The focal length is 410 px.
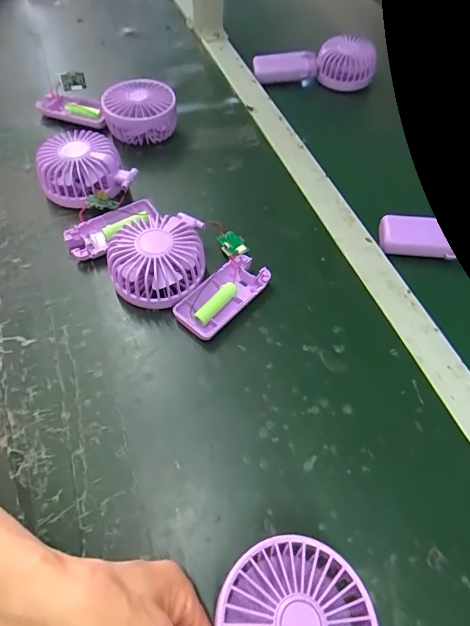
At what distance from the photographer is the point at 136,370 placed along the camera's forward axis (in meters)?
0.341

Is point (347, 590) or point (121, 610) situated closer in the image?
point (121, 610)

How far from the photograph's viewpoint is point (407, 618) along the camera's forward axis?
0.258m

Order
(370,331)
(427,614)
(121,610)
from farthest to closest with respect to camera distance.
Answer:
(370,331), (427,614), (121,610)

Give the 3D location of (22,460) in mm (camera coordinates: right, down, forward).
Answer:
(-156, 108, 300)

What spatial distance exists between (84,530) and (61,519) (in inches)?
0.72

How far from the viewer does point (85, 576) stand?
0.647 ft

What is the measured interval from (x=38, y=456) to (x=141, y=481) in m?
0.079

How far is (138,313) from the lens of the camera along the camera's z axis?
37.7 centimetres

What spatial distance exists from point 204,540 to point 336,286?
0.248m

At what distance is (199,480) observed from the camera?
0.299 metres

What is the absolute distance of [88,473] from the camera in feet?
0.974

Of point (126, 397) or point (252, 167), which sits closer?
point (126, 397)

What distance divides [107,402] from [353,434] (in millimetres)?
197

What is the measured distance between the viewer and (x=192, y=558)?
0.886 ft

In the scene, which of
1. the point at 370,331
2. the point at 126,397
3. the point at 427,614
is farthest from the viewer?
the point at 370,331

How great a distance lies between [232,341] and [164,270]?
0.285 ft

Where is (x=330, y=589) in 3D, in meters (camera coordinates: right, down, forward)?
(0.054, 0.156, 0.230)

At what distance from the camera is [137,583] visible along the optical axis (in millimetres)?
206

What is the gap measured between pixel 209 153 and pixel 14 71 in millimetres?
337

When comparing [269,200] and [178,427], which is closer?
[178,427]

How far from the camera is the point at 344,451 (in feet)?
1.031

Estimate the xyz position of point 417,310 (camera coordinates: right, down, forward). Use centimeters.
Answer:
(17.6, -0.3, 39.3)
